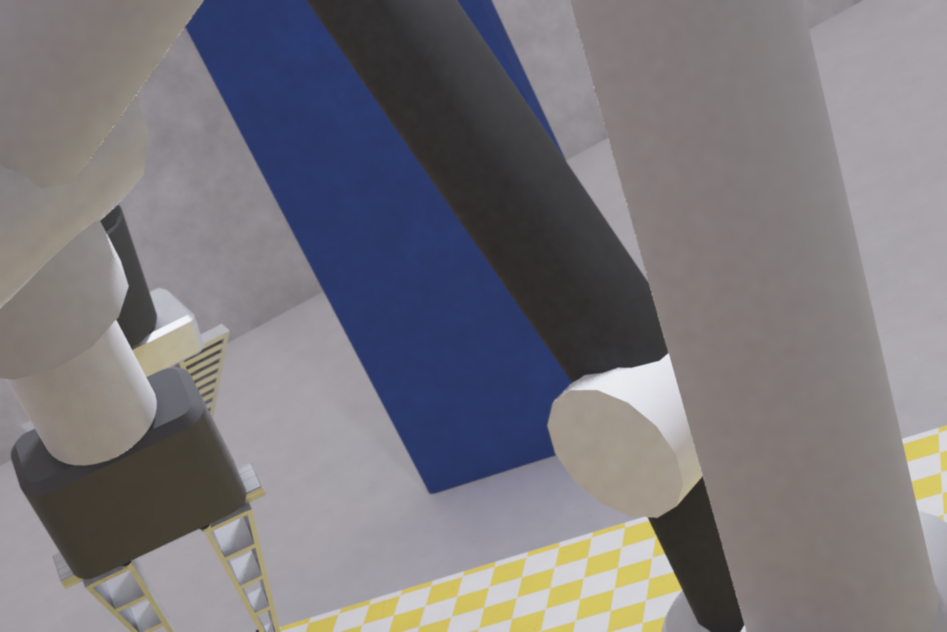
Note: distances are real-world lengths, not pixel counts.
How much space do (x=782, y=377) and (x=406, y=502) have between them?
238.0 centimetres

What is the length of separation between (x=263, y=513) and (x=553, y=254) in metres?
2.275

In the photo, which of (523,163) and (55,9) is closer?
(55,9)

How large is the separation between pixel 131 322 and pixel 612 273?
0.375 metres

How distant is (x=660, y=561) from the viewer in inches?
48.33

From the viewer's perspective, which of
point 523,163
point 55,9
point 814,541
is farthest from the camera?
point 523,163

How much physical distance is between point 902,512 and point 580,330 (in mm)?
295

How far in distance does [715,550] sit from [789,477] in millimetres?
337

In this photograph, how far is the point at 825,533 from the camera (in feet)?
2.379

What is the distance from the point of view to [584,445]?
1.033 metres

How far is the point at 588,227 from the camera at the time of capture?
1008mm

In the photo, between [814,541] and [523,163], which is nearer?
[814,541]

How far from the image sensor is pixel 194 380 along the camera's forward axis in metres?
1.352

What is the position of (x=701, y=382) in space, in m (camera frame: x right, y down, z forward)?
(0.073, 0.021, 0.710)

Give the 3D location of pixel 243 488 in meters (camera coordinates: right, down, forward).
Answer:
(-0.092, 0.068, 0.879)

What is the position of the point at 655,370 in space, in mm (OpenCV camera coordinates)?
(83, 25, 1012)

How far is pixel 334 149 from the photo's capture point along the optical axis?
2.821 meters

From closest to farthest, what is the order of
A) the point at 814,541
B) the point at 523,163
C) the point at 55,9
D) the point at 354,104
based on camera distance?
the point at 55,9 < the point at 814,541 < the point at 523,163 < the point at 354,104

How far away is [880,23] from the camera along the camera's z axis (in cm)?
391.0

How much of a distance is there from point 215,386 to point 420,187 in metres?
1.486

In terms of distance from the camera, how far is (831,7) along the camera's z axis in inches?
159.18

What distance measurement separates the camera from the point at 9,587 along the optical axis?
11.142 feet
